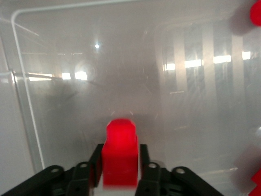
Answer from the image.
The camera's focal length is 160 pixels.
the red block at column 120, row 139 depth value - 14 centimetres
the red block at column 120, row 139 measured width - 3 centimetres
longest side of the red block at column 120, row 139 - 6 centimetres
